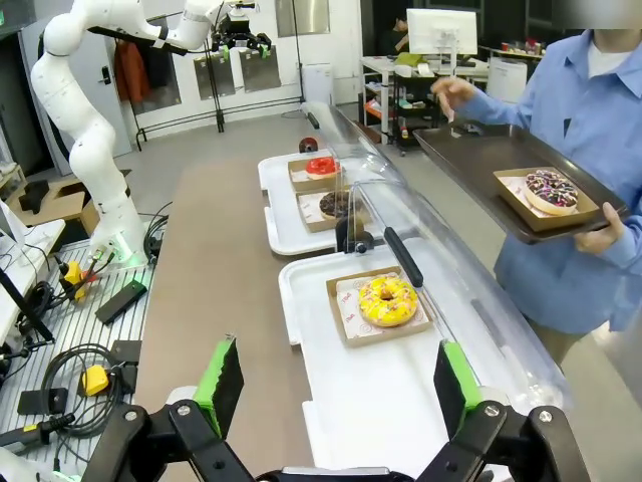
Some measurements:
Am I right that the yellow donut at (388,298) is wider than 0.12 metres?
no

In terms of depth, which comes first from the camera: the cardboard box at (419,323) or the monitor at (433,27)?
the cardboard box

